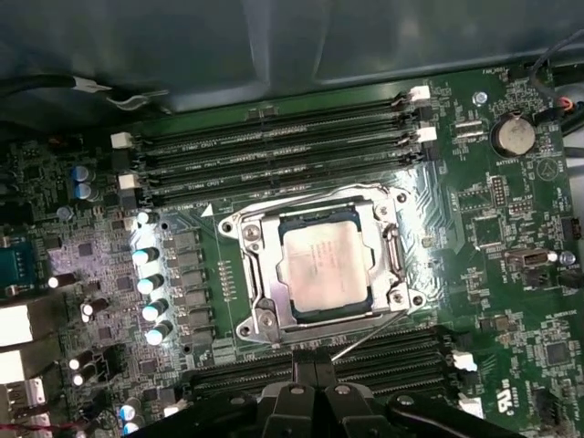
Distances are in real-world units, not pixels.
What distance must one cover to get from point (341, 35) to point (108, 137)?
12.8 cm

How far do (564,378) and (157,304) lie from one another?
227 mm

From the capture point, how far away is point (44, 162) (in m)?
0.19

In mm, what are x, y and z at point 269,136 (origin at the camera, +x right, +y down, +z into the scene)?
(-11, -45, 188)

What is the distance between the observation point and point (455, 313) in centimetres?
19.7

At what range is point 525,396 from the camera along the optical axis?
0.654 ft

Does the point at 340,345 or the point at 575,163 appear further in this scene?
the point at 575,163

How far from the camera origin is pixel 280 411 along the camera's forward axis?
9.5 cm

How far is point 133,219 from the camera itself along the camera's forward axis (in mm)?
186

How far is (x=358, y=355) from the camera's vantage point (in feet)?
0.63

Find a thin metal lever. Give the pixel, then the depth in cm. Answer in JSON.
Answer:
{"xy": [352, 345], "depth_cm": 19.2}

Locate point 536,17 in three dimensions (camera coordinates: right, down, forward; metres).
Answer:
(0.104, -0.086, 0.151)

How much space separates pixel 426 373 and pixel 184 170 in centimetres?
16.7

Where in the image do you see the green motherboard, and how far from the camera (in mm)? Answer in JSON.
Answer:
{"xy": [512, 300], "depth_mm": 199}

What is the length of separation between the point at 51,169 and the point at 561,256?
0.916 ft

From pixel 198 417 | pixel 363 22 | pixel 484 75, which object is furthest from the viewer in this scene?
pixel 484 75

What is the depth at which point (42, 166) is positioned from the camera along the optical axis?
0.19 meters

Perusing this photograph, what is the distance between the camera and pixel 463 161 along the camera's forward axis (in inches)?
7.73

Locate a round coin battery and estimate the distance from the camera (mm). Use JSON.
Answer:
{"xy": [512, 137], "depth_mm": 191}

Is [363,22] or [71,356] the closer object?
[363,22]

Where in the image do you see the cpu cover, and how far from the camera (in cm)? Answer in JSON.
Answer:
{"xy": [391, 259], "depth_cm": 18.9}
